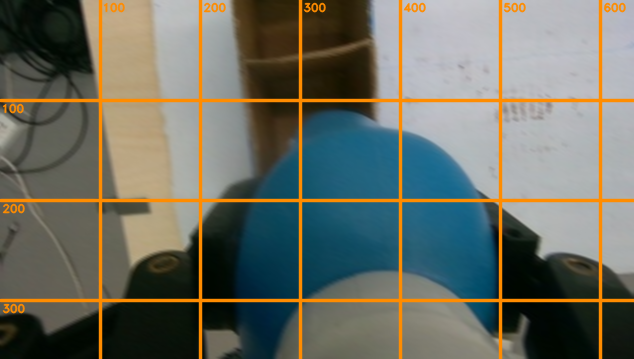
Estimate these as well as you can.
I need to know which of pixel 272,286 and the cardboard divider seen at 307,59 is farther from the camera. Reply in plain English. The cardboard divider seen at 307,59, I'd say.
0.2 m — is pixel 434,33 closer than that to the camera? No.
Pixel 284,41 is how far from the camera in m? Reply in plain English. 0.381 m, roughly.
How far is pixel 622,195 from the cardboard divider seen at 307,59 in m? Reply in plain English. It comes to 0.468 m.
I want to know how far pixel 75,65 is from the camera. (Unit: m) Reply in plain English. Looks like 1.021 m.
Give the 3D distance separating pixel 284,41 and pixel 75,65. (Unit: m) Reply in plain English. Best guess: 0.991 m.
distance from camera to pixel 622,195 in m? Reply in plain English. Maybe 0.429 m.
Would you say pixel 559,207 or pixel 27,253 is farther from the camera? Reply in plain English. Pixel 27,253 sits farther back.
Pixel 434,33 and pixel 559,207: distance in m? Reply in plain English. 0.283 m
